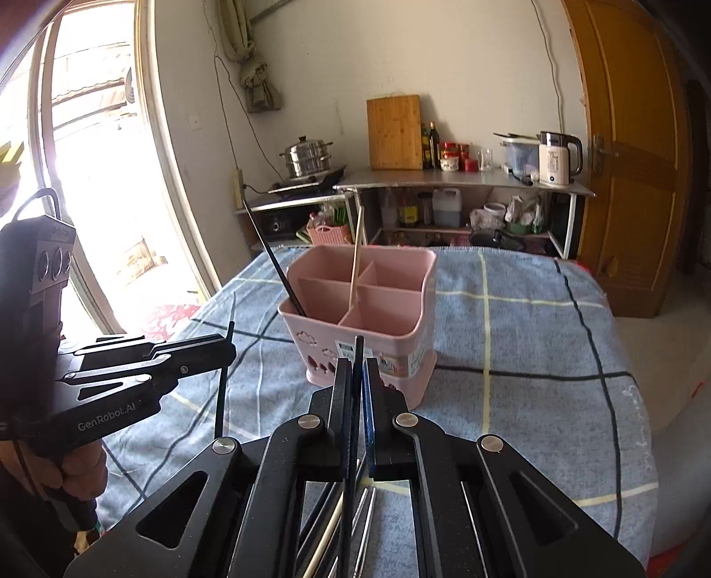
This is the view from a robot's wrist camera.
Using depth, how far is the spot at pixel (185, 460) from the spot at pixel (372, 304)?

Roughly 11.4 inches.

The spot at pixel (383, 373) is how far from the camera?

The camera is 10.0 inches from the spot at pixel (383, 373).

What is the Euclidean distance between the spot at pixel (532, 278) and the spot at pixel (176, 457)?

About 23.8 inches apart.

What is the distance between the camera and the spot at pixel (374, 221)?

Maybe 56.8 inches.

Depth to the spot at pixel (372, 304), please.

10.5 inches from the camera.

what depth is the spot at pixel (532, 278) at

Close to 16.2 inches.

How far off is the spot at pixel (374, 221) from the spot at pixel (383, 373)?

Straight line: 50.7 inches.

Please report the distance between the lens and the spot at pixel (176, 457).

Around 9.5 inches.

